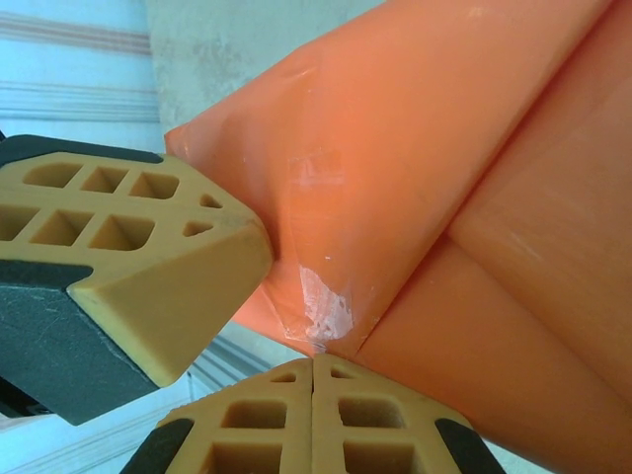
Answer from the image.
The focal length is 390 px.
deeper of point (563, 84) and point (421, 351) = point (421, 351)
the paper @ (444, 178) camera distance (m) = 0.059
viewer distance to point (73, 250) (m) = 0.074
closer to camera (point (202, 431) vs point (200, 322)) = point (202, 431)
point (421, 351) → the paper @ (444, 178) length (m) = 0.031
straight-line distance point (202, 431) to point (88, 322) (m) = 0.031
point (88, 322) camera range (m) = 0.072
